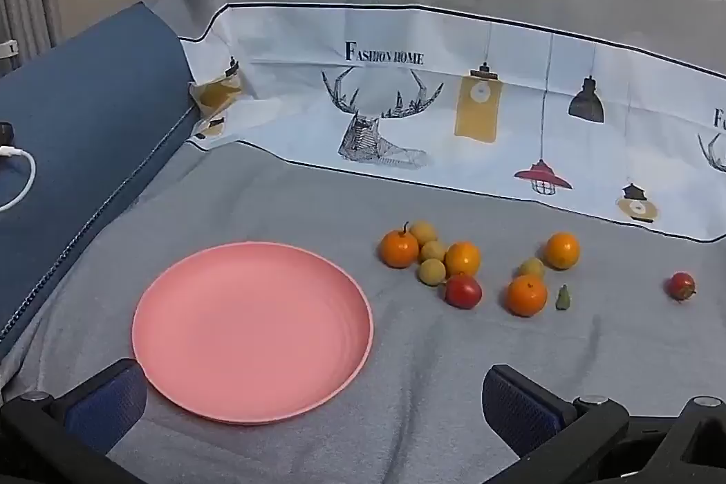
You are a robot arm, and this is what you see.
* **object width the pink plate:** 20.0cm.
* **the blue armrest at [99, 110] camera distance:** 51.1cm.
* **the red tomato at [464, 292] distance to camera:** 46.1cm.
